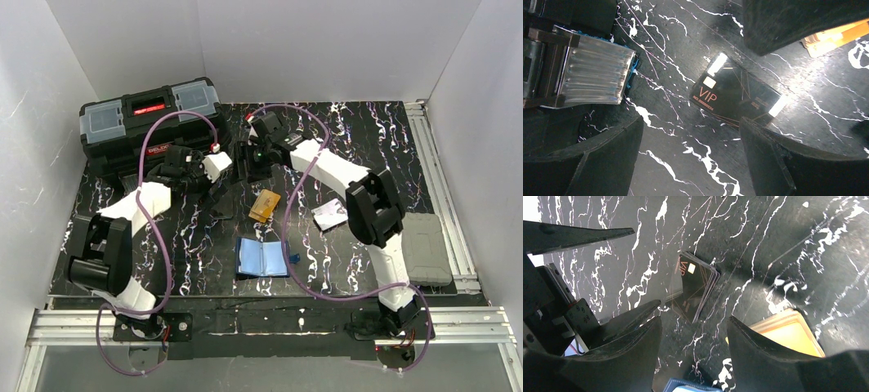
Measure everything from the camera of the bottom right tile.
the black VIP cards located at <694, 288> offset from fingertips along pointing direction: 3 in
